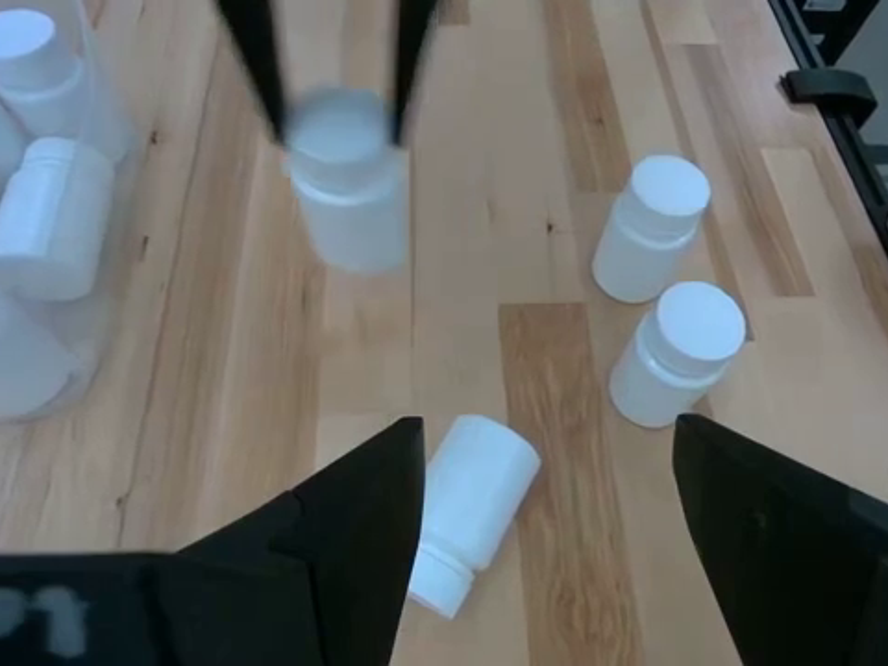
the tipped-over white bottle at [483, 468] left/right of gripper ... Left.
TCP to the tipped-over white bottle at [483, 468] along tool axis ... 4.0 inches.
